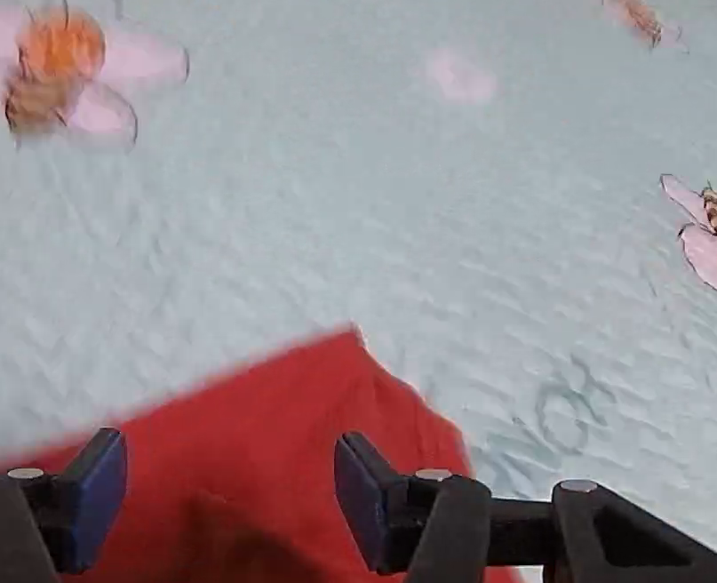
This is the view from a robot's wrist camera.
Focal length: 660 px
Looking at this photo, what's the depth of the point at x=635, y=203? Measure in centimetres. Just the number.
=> 43.7
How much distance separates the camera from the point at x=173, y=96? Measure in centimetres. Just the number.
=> 33.6
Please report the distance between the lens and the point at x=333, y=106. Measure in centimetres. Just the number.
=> 37.5
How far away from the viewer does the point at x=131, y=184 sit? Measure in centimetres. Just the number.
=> 29.6
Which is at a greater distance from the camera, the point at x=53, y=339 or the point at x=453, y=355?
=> point at x=453, y=355
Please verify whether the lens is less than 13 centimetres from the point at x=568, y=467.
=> no
